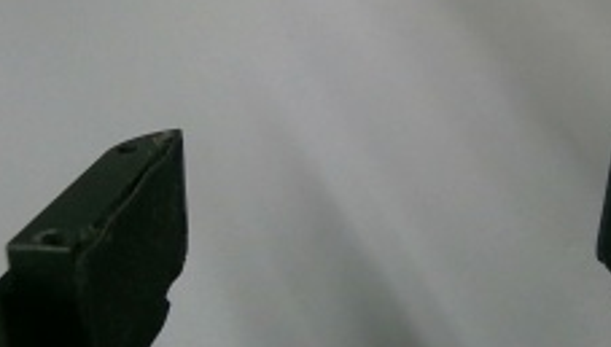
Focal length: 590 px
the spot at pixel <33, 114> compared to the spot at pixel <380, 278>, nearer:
The spot at pixel <380, 278>
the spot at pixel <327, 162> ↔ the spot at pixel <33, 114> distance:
10 cm
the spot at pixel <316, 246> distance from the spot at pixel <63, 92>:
10 cm
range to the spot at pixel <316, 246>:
16 cm
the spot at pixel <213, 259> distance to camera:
16 cm
